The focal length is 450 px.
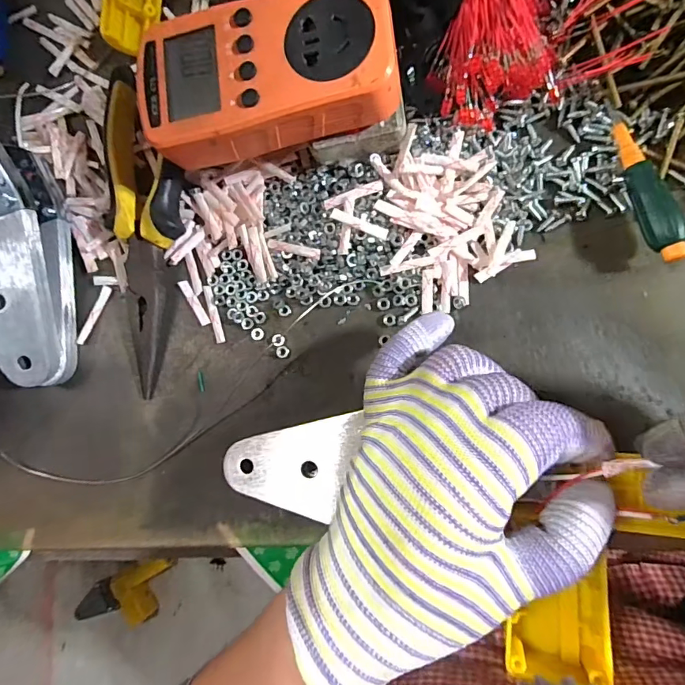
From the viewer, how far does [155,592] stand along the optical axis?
1031 mm

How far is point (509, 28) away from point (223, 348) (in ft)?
0.773

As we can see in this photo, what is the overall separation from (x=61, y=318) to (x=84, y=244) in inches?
1.90

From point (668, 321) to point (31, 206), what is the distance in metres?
0.349

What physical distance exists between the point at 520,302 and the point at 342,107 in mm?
138

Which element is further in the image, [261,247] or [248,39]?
[261,247]

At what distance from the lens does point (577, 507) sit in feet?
0.580

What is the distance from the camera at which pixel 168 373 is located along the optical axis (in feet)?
0.892

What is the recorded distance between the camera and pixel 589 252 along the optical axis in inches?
9.80

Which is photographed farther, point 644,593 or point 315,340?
point 644,593

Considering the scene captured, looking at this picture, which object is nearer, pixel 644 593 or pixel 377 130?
pixel 377 130

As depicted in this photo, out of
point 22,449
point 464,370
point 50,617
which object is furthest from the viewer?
point 50,617

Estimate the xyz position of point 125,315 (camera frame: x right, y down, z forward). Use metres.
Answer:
(-0.133, -0.018, 0.275)

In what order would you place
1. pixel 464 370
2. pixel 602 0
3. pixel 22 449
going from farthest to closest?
pixel 22 449 > pixel 602 0 > pixel 464 370

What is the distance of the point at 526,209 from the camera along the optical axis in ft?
0.816

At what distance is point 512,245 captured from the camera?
0.819 feet

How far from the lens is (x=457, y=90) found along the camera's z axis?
0.784 ft

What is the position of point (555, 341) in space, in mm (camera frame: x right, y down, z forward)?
(115, -2, 246)

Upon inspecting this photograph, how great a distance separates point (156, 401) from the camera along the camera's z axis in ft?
0.893

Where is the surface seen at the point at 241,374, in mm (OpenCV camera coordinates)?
(-60, 18, 267)

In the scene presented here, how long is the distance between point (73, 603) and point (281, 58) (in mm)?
1261

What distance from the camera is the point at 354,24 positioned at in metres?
0.198
